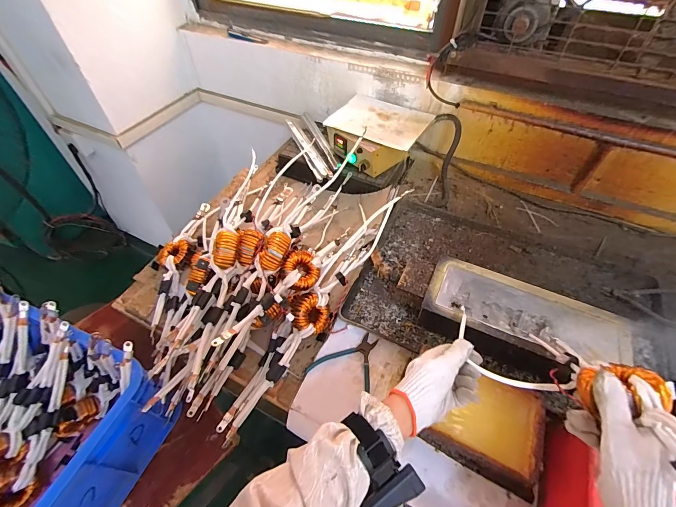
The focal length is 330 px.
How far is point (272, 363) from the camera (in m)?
0.58
